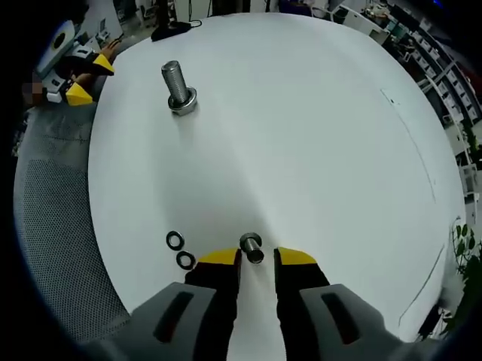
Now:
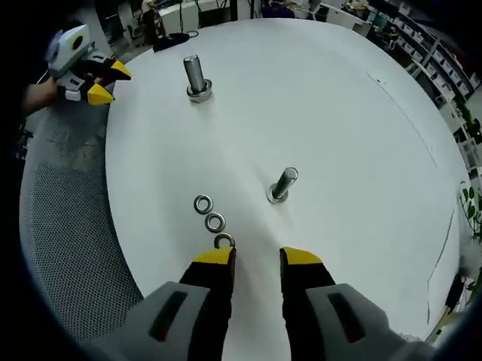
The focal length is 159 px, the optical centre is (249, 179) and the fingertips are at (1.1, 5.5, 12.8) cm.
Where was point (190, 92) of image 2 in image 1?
[171, 103]
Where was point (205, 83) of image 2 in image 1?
[190, 93]
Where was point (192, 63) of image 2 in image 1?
[172, 71]
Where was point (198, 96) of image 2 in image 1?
[180, 109]
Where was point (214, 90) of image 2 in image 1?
[199, 100]
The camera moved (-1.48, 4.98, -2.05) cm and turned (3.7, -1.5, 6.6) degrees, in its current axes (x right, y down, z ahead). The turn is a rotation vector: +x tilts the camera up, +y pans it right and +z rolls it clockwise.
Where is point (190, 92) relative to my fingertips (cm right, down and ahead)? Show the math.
Match in image 1: (171, 103)
Lens distortion: too large to triangulate
Depth by eye ~ 18.2 cm
Right of the camera ~ -8.0 cm
Down from the camera ~ -11.9 cm
From the fingertips = (right, down, depth) - fingertips = (-8.0, -11.9, 18.2) - (1.1, 5.5, 12.8) = (-9.1, -17.4, 5.4) cm
Between the fingers? no
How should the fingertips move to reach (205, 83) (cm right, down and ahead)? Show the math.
Match in image 1: (190, 93)
Lens distortion: too large to triangulate
Depth by eye ~ 18.6 cm
Right of the camera ~ -6.1 cm
Down from the camera ~ -13.3 cm
From the fingertips = (right, down, depth) - fingertips = (-6.1, -13.3, 18.6) - (1.1, 5.5, 12.8) = (-7.2, -18.8, 5.8) cm
Between the fingers? no
